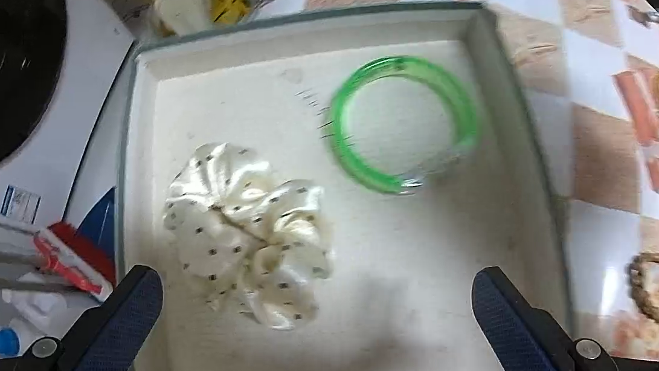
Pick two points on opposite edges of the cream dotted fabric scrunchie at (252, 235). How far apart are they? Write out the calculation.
Physical size ≈ 6.6 cm
Opposite edges: (227, 302), (270, 166)
Size in pixels = √((270 − 227)² + (302 − 166)²) = 143 px
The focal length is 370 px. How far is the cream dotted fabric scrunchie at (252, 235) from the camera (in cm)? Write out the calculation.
Distance = focal length × physical size / size in pixels = 370 × 6.6 / 143 = 17.1 cm
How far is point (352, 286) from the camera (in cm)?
17.7
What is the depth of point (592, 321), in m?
0.160
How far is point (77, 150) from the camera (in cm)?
79.7
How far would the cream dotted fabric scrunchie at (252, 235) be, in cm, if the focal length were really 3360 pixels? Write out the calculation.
Distance = focal length × physical size / size in pixels = 3360 × 6.6 / 143 = 155.1 cm
